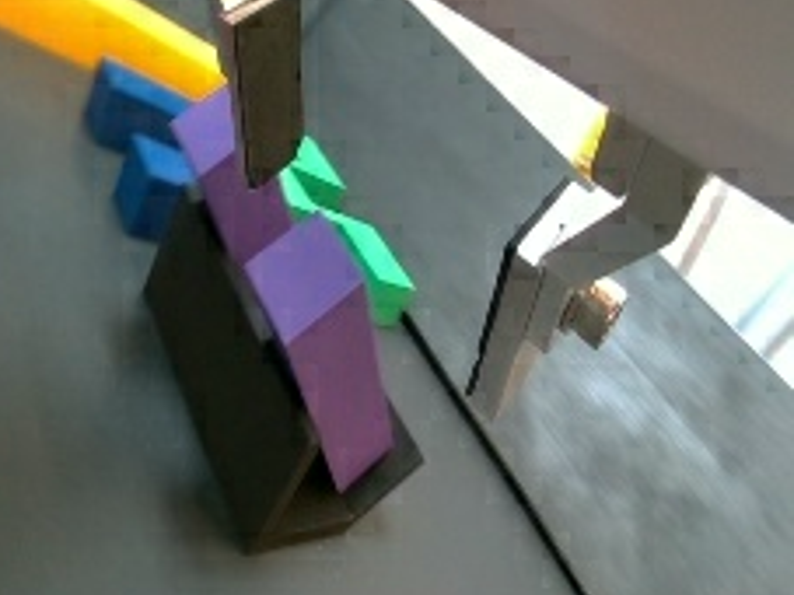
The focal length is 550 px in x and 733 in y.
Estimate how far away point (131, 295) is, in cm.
26.1
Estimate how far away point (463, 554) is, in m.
0.30
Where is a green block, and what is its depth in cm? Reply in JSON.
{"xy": [316, 173], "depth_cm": 44.6}
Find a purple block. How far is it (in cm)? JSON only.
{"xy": [309, 292], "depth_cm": 17.4}
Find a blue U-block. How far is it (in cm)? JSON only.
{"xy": [124, 103], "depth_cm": 32.2}
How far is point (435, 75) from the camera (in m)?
0.56
